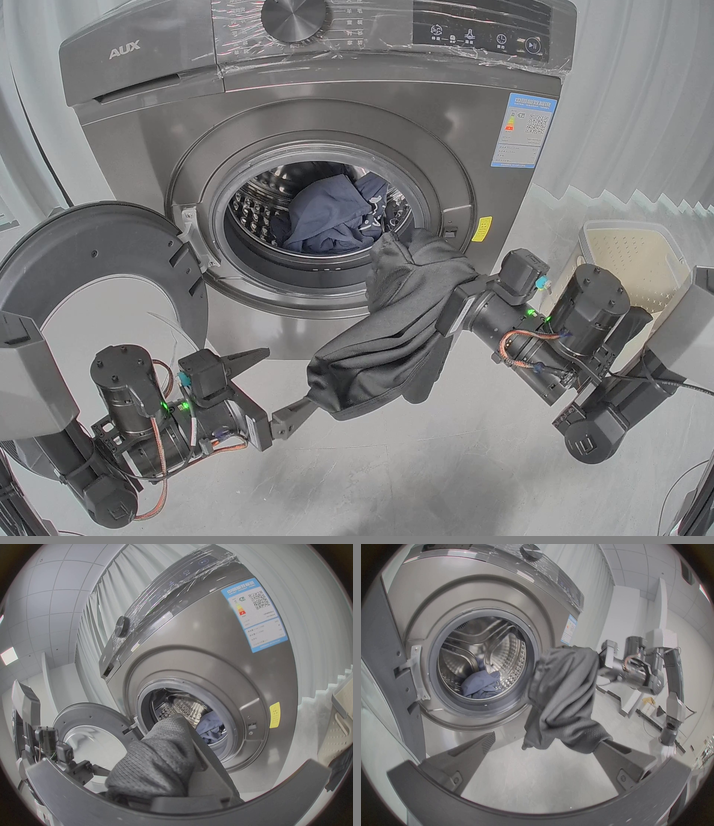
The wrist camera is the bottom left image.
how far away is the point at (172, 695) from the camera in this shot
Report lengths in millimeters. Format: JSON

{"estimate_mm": 607}

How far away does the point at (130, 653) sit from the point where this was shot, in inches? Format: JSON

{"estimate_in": 9.1}

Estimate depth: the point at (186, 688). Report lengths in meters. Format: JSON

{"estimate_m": 0.191}

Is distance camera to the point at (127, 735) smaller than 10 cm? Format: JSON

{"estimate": false}

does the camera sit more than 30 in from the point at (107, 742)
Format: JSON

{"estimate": false}

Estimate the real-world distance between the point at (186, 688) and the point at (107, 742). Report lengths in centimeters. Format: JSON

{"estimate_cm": 37.4}

